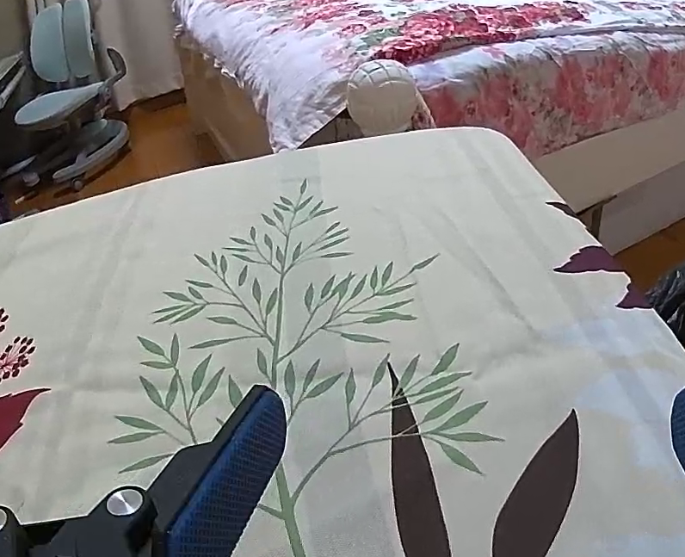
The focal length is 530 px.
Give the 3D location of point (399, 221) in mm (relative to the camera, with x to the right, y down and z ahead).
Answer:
(38, -38, 353)

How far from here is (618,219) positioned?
1.169 metres

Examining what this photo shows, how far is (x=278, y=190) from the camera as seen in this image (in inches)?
16.24

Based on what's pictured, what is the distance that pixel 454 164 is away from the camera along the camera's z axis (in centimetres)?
41.2

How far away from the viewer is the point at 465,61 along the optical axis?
2.385 ft

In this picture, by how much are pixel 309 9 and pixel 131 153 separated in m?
1.566

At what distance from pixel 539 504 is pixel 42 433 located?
9.85 inches

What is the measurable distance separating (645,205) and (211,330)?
1.242 metres

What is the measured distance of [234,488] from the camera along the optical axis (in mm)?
100

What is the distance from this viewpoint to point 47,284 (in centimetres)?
36.5

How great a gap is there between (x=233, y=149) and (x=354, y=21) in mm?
1022

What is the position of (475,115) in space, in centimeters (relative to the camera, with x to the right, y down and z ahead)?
(19.4, -24.6, 75.7)

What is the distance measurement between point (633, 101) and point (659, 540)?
98.8 centimetres

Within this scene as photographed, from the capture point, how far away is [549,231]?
0.325 meters

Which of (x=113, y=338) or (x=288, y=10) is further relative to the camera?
(x=288, y=10)

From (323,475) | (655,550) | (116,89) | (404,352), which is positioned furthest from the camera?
(116,89)

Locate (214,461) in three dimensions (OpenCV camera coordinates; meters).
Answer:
(-0.026, 0.035, 0.097)

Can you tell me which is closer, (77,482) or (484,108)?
(77,482)

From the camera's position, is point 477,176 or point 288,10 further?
point 288,10

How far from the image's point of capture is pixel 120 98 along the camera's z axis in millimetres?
2650

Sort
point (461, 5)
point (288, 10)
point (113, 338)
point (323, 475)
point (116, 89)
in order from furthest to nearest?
1. point (116, 89)
2. point (288, 10)
3. point (461, 5)
4. point (113, 338)
5. point (323, 475)

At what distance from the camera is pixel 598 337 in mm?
247

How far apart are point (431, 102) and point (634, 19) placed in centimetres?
56.5
